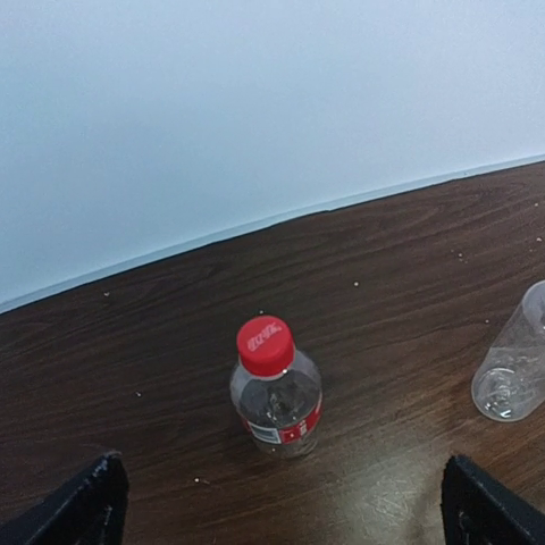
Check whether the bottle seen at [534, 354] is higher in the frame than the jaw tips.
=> Yes.
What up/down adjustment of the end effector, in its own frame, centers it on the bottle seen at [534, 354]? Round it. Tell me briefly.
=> It's 5cm down in the gripper's frame.
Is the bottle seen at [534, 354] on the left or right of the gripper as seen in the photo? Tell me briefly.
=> Right, that's it.
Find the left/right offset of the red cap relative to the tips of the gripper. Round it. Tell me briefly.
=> I'd say 1cm left.
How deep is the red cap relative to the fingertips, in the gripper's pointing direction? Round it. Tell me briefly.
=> Around 10cm to go.
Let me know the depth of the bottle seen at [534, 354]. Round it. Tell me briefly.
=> Estimated at 22cm.
